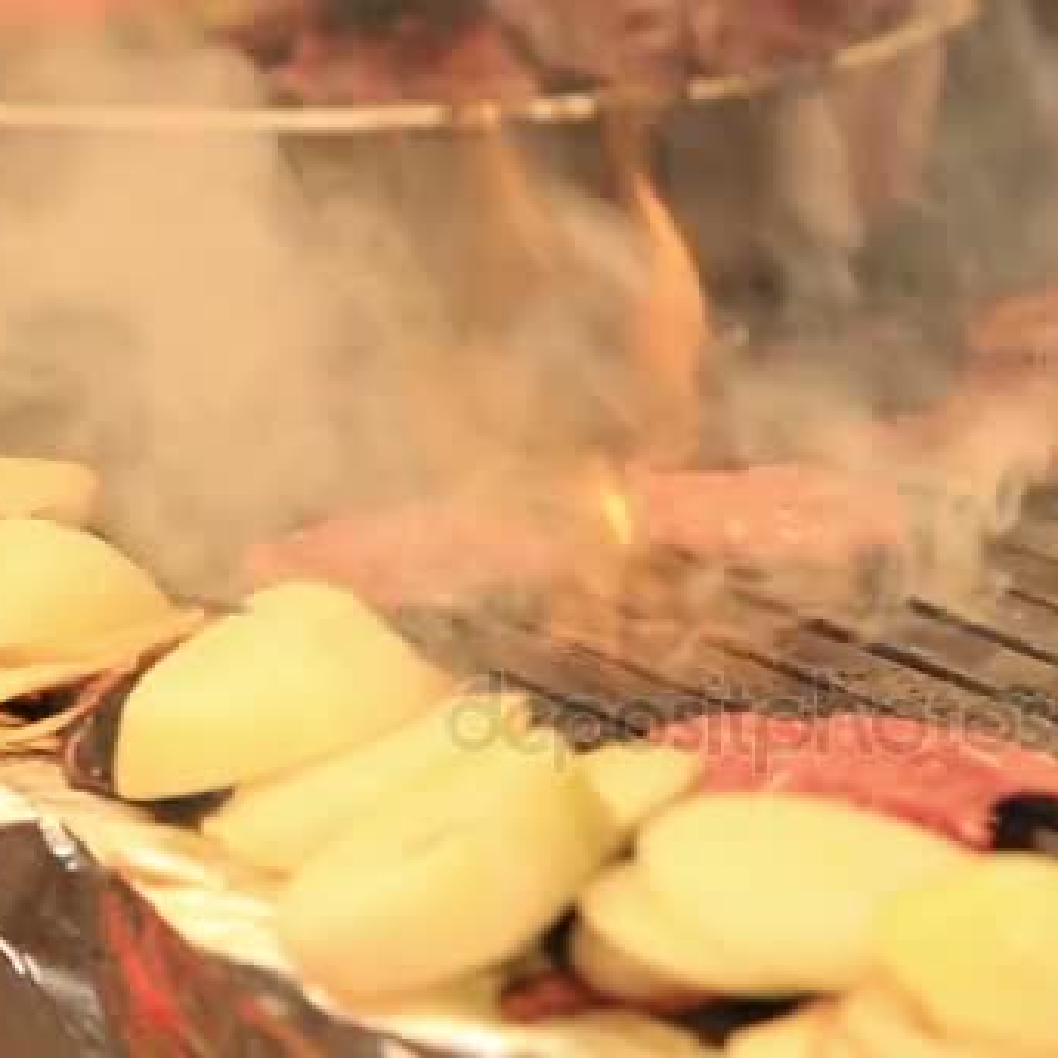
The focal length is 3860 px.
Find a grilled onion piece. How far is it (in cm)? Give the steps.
Position in the image: (450, 873)
Edges: (295, 960), (592, 793)
Apparent size = √((592 − 295)² + (960 − 793)²) = 341 px
True size ≈ 6.7 cm
Distance from the camera = focal length × true size / apparent size = 3860 × 6.7 / 341 = 75.8 cm
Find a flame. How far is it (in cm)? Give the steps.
Position in the image: (663, 301)
Edges: (635, 116), (685, 453)
Apparent size = √((685 − 635)² + (453 − 116)²) = 341 px
True size ≈ 10.1 cm
Distance from the camera = focal length × true size / apparent size = 3860 × 10.1 / 341 = 114.3 cm
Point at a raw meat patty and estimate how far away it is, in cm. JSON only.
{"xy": [873, 765], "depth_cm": 81.6}
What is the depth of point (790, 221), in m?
1.202
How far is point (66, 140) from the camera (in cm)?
115.0
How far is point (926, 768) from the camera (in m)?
0.817
